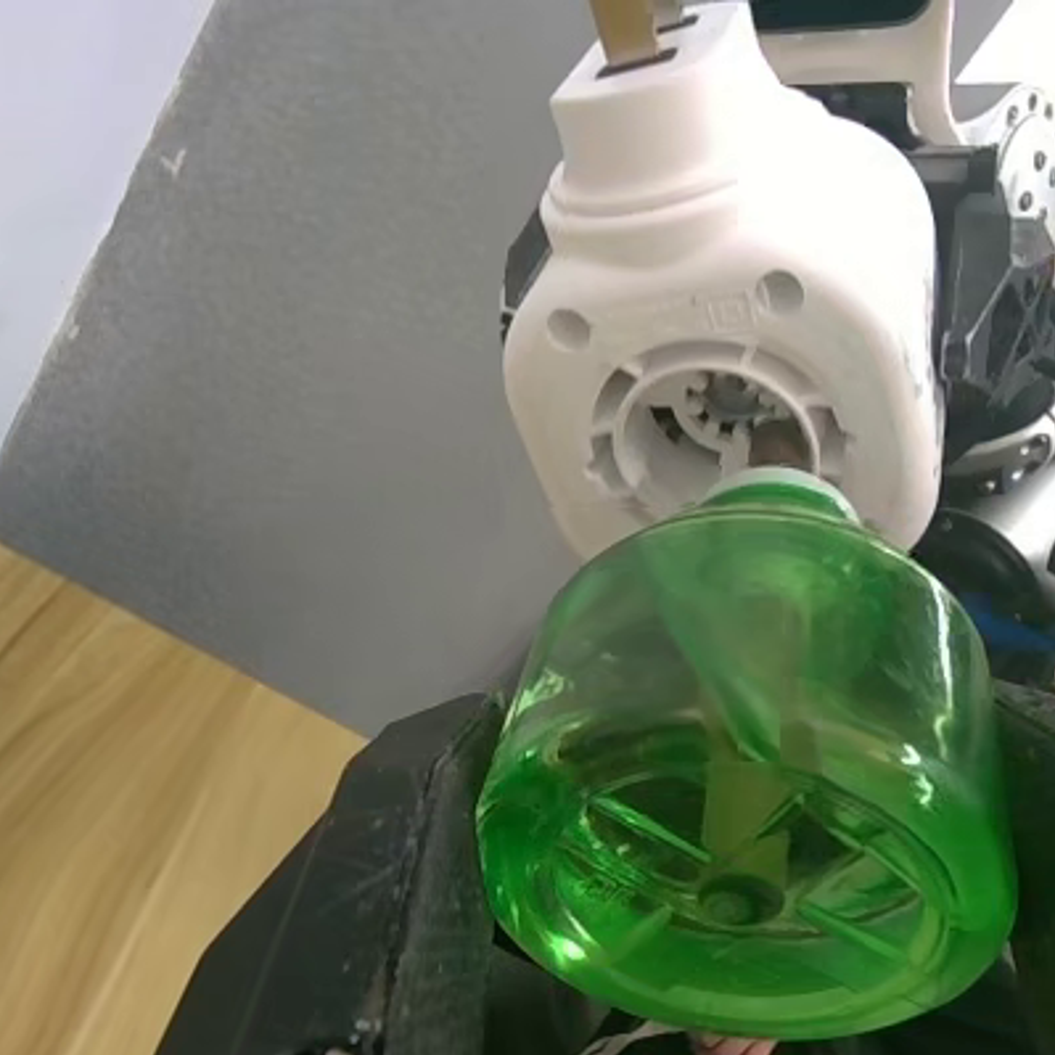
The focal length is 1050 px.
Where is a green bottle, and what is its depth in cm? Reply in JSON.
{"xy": [744, 820], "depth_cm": 8.2}
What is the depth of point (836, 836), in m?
0.08
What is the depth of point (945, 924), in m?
0.08
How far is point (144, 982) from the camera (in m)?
0.37
